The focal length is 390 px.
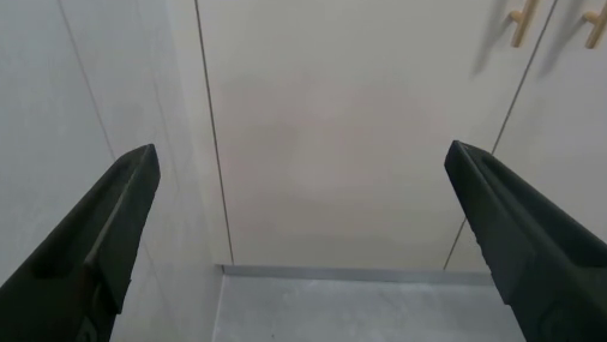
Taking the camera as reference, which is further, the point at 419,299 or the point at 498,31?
the point at 419,299

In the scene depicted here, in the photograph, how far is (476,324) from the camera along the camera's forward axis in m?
0.776

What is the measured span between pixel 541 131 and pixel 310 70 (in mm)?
328

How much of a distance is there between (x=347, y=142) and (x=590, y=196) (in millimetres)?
393

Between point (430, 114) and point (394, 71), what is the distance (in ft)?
0.278

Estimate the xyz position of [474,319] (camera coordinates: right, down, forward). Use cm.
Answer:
(33.4, 29.3, 78.3)

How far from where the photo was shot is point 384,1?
42.4cm

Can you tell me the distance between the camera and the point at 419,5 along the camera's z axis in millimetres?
430

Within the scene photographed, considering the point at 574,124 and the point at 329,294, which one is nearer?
the point at 574,124

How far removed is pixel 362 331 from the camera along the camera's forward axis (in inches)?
29.70

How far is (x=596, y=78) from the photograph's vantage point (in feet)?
1.631

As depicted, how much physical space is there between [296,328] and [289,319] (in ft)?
0.069

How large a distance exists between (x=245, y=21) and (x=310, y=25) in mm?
72

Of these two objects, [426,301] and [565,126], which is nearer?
[565,126]

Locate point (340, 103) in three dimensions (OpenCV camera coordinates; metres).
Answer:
(0.046, -0.087, 0.507)

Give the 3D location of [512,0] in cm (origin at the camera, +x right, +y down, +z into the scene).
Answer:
(22.6, -18.5, 43.5)

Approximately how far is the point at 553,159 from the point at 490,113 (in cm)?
13.5

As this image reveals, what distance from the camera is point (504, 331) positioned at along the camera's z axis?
30.31 inches

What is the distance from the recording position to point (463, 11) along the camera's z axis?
438 mm

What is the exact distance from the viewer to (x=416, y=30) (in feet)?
1.473

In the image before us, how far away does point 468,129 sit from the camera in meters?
0.540
